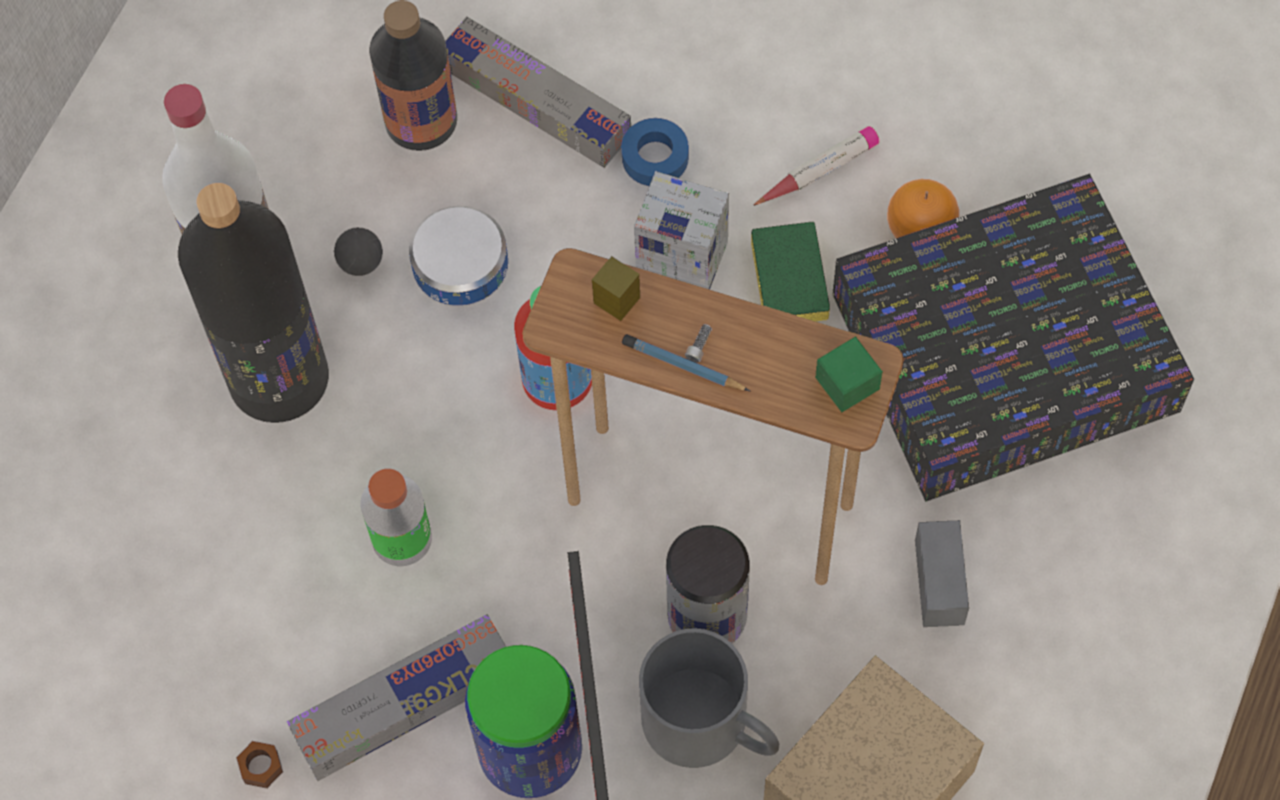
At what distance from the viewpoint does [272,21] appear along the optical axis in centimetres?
234.4

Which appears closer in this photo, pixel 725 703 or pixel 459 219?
pixel 725 703

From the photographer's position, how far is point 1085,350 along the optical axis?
2110mm

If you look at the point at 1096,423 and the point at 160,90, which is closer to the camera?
the point at 1096,423

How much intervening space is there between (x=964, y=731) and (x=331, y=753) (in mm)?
499

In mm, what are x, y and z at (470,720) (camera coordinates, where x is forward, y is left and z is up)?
(1925, 129, -243)

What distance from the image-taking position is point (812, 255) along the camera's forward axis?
7.226 feet

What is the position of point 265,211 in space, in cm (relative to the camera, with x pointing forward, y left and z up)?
(197.7, 29.2, 14.7)

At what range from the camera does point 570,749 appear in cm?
197.0

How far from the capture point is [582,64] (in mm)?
2317

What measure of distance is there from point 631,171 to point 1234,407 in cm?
56.3

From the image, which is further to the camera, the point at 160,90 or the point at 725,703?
the point at 160,90

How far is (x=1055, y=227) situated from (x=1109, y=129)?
6.57 inches

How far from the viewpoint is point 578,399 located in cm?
216.7

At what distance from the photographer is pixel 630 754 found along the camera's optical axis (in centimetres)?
204.3

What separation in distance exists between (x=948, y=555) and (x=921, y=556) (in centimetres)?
2.2

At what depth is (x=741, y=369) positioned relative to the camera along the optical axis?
6.073 feet
